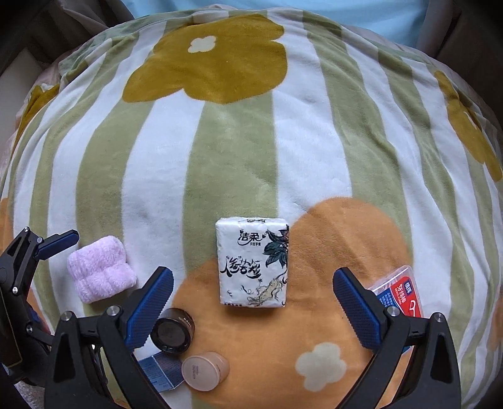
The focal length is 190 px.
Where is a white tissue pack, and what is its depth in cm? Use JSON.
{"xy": [252, 246], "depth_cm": 12.1}
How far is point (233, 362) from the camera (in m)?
0.111
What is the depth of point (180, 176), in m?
0.144
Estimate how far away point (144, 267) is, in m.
0.128
